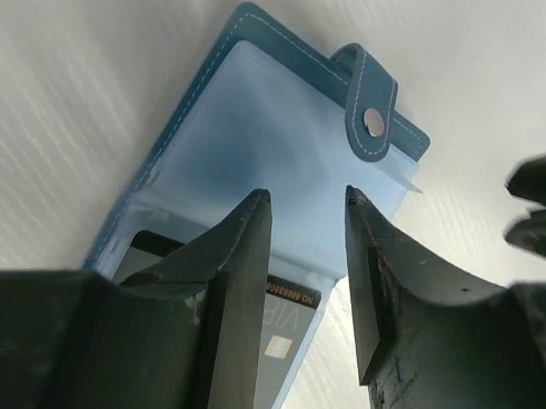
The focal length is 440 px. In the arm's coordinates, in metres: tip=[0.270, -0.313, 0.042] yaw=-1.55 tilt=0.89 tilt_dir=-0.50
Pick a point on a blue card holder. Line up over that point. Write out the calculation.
Blue card holder: at (287, 120)
Spot straight below the gripper: (283, 189)
Error right in the image ~ 0.002 m
Error up in the image ~ 0.026 m
Image right, in the arm's axes = (cos(yaw), sin(yaw)) = (cos(-1.55), sin(-1.55)) = (0.021, -1.000)
Image up, in the arm's axes = (-sin(yaw), cos(yaw)) = (1.000, 0.021)
Move = error right * image right + error up * image up = 0.002 * (0.021, -1.000) + 0.026 * (1.000, 0.021) = (0.026, -0.001) m
Goal = tip + move = (0.270, -0.313) + (0.026, -0.001) = (0.296, -0.314) m
Length of the move = sqrt(0.026**2 + (-0.001)**2) = 0.026 m
Lined up before the move (within 0.02 m)? 0.026 >= 0.02, so no
